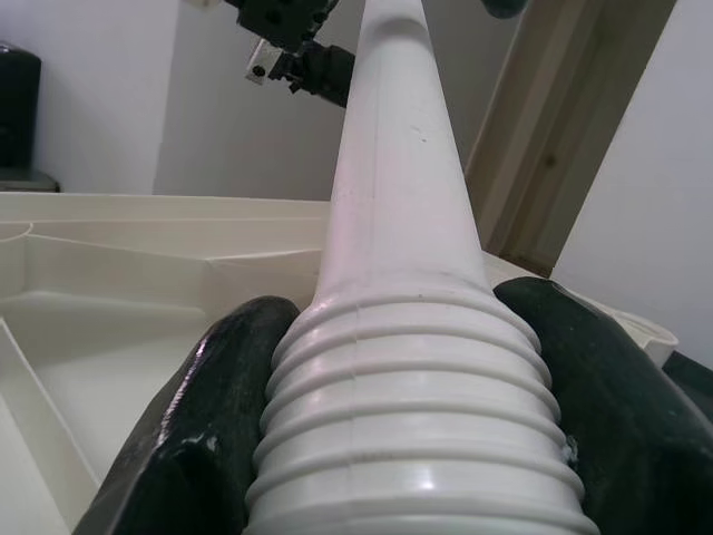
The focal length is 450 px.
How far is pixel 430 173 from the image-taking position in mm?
92

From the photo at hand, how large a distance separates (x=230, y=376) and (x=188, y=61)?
3.306 ft

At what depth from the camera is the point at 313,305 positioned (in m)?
0.07

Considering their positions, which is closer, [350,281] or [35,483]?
[350,281]

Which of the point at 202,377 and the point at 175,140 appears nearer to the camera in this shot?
the point at 202,377

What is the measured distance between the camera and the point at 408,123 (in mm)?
107

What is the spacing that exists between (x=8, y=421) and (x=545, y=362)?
0.16 metres

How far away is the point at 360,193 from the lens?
0.09 m

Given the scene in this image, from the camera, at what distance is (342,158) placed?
0.11m

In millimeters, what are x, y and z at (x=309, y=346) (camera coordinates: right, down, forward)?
(-7, 12, 65)

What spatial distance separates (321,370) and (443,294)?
0.066 feet

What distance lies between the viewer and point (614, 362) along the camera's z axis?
63 mm

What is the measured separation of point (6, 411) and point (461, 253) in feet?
0.52

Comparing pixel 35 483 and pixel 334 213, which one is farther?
pixel 35 483

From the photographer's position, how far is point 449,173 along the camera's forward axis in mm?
96

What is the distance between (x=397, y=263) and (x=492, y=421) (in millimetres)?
27

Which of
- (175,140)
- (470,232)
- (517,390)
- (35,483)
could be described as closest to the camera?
(517,390)

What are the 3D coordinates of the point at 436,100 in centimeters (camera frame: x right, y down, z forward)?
(2.2, -4.5, 12.4)

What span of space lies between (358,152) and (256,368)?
2.16 inches

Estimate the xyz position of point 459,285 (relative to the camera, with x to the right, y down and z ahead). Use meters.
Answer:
(0.015, 0.004, 0.068)

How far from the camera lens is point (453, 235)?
0.08 metres

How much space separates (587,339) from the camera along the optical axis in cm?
6.6

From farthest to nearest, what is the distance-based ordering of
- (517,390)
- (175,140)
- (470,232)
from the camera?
(175,140)
(470,232)
(517,390)
